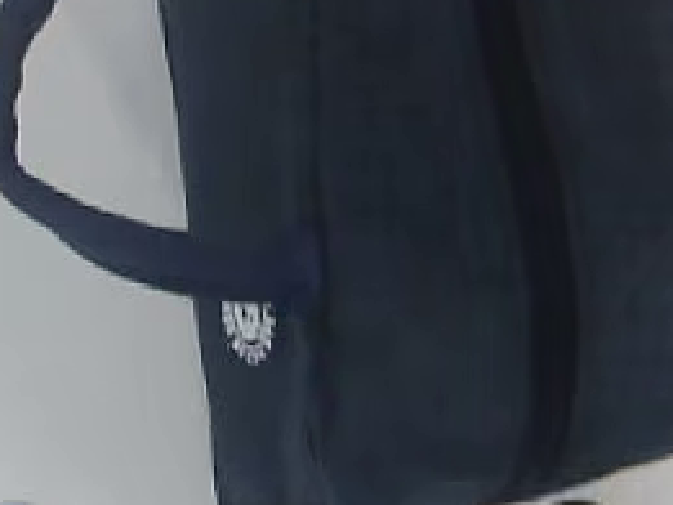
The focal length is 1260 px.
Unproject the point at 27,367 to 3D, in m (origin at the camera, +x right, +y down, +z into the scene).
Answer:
(-0.111, 0.041, 0.451)

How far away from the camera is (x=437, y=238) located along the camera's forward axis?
294 millimetres

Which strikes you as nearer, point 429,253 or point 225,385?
point 429,253

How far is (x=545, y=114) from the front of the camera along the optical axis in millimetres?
303

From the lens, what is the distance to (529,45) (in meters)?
0.307

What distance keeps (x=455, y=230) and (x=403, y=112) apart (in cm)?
3.1

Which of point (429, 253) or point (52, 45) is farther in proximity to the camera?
point (52, 45)

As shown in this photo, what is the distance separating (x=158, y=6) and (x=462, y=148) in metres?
0.216

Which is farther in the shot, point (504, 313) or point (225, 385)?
point (225, 385)

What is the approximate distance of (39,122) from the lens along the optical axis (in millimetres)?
467

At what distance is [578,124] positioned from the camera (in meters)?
0.304

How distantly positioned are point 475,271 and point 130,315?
0.653 feet

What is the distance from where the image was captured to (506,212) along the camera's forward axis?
29.7cm

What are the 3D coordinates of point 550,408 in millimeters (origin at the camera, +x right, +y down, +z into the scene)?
(49, 36, 295)

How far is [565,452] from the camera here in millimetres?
300

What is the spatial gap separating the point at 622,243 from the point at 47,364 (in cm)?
23.3

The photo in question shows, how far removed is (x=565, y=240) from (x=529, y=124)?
0.029 metres

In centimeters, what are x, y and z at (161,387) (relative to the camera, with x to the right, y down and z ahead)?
(-6.4, 4.9, 45.7)

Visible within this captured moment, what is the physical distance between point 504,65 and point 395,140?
33mm

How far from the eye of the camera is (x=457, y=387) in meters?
0.292

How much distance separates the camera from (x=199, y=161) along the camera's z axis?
0.403 meters
